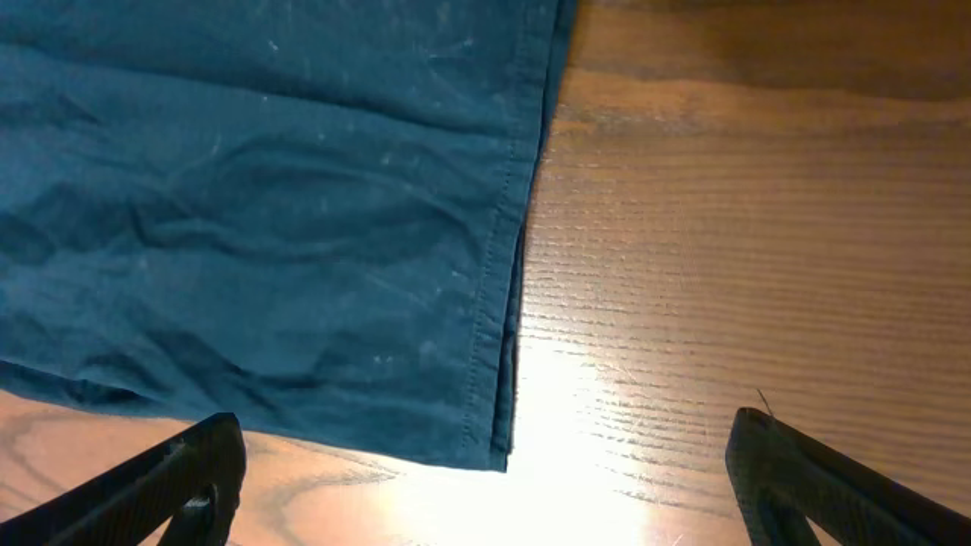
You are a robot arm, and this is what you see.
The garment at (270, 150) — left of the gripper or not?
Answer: yep
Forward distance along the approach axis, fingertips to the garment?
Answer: 16.8 cm more.
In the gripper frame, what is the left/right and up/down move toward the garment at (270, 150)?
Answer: Move the gripper 10.3 cm to the left and 2.5 cm up.
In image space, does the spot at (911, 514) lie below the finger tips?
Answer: Yep.
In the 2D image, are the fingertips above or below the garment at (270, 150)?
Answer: In the 2D image, the fingertips are below the garment at (270, 150).
